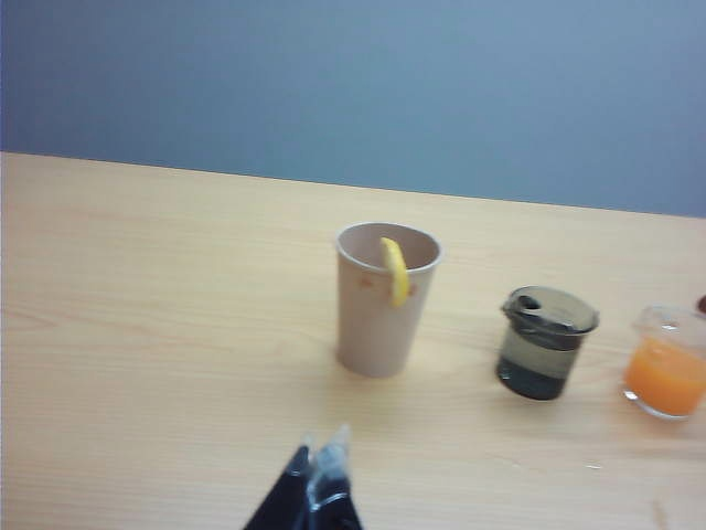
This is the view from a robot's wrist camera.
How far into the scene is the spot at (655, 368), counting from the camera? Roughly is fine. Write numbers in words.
Thirty-four centimetres
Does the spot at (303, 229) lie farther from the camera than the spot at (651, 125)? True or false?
False
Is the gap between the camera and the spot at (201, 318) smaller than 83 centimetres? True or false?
True
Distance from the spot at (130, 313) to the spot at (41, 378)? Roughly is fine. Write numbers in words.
Eight centimetres
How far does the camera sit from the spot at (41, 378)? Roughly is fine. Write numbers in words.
Thirty-two centimetres
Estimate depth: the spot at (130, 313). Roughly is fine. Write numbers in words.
Thirty-nine centimetres
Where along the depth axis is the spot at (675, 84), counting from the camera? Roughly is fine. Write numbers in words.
Sixty-five centimetres
